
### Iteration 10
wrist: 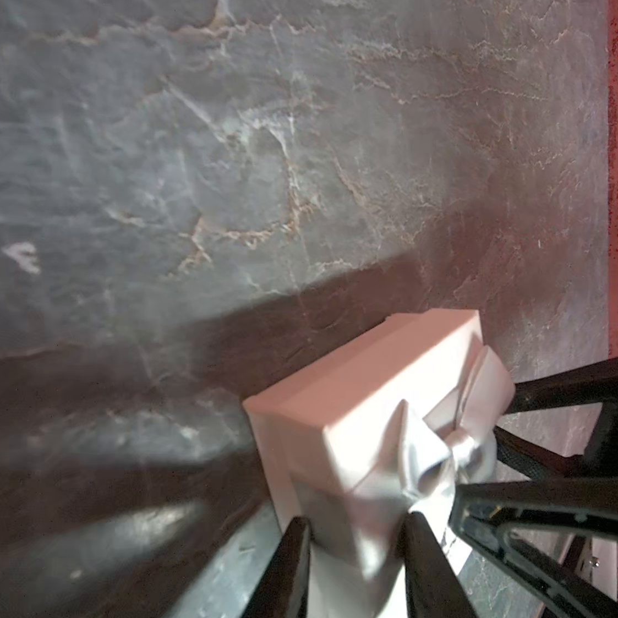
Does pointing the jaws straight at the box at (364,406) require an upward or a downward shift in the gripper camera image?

up


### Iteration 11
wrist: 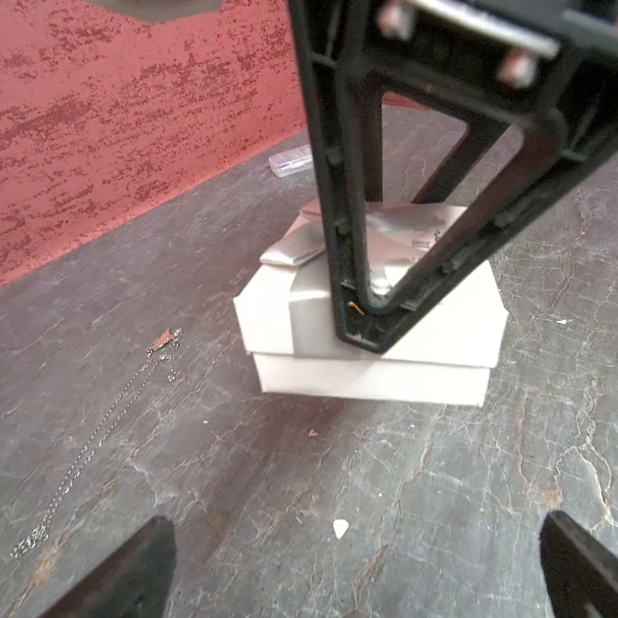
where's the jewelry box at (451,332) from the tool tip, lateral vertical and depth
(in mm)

right by 25, up by 41, forward by 25


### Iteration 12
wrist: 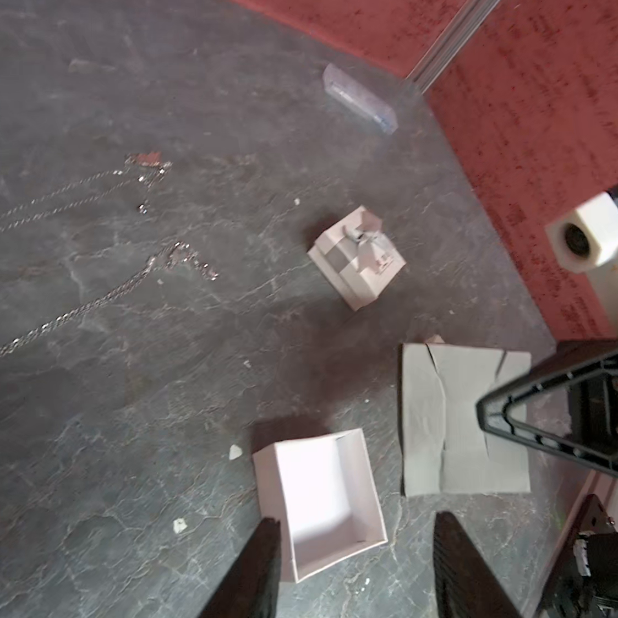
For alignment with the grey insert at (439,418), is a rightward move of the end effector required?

yes

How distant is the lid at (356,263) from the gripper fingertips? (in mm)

269


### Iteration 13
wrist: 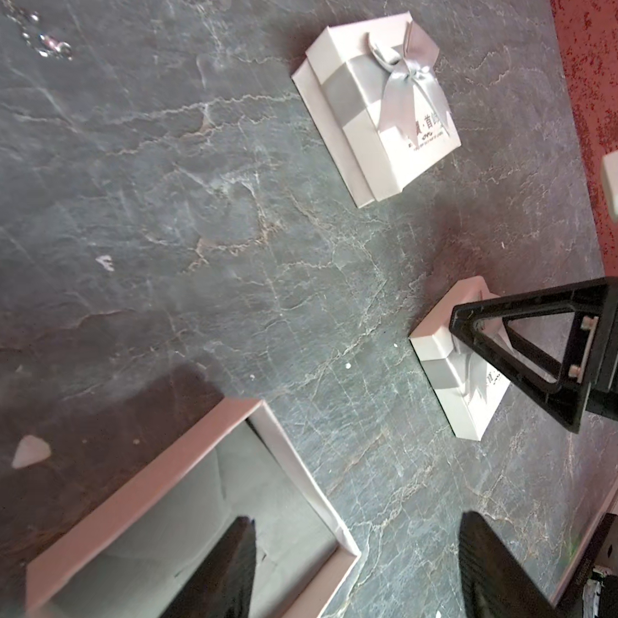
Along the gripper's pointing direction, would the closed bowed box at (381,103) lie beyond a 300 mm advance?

no


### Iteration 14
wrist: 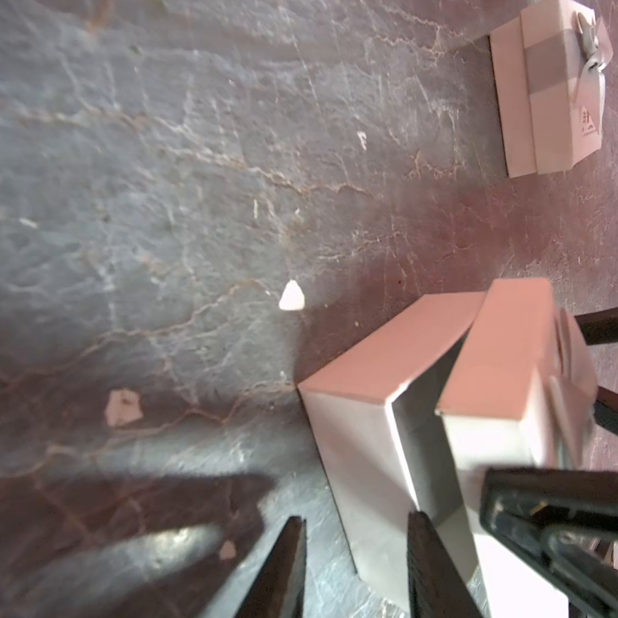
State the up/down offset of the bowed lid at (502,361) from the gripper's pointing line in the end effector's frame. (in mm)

up by 38

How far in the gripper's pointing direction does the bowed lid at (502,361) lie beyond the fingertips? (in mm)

17

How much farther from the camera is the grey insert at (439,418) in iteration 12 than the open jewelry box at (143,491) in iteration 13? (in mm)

77

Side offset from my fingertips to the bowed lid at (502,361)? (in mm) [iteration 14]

right by 36

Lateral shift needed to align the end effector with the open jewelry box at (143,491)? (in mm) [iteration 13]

left by 67

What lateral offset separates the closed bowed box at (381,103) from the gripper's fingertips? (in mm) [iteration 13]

right by 12

